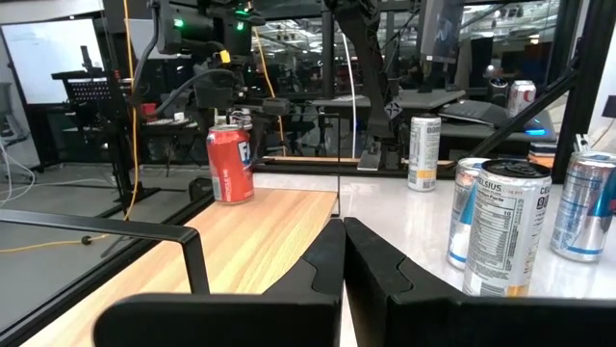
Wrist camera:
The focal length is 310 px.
Determine whether the light wooden strip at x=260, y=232 lies to the right or left of the gripper in image coordinates. left
If the robot picked up the red can at x=227, y=136 and carried it to the tall can at x=514, y=182, would that object end up farther from the camera or closer to it than where it started? closer
Should the gripper be moved down or up in the picture so that it moves toward the light wooden strip? down
In the picture, does the tall can at x=514, y=182 sit to the left or to the right of the jaws of the gripper? right
Look at the light wooden strip: is the blue-and-silver can at x=469, y=165 to its left or its right in the photo? right
